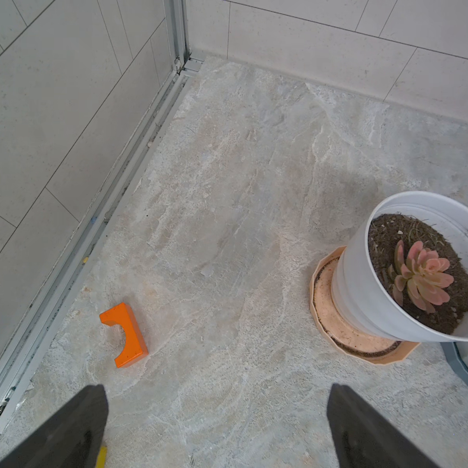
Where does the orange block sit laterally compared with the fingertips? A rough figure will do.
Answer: To be in line with the orange block, the fingertips should slide 11 centimetres left.
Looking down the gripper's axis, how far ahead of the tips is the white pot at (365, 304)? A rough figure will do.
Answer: Along where the gripper points, the separation between its tips and the white pot at (365, 304) is 13 centimetres.
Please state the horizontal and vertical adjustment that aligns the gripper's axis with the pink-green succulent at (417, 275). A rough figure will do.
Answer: The sideways and vertical offset from the gripper's axis to the pink-green succulent at (417, 275) is 19 centimetres right and 5 centimetres down.
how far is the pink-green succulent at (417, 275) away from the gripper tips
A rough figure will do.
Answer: The distance separating the pink-green succulent at (417, 275) from the fingertips is 24 centimetres.
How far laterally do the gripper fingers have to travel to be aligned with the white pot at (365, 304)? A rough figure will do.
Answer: To line the gripper up with the white pot at (365, 304), it needs to move 14 centimetres right.
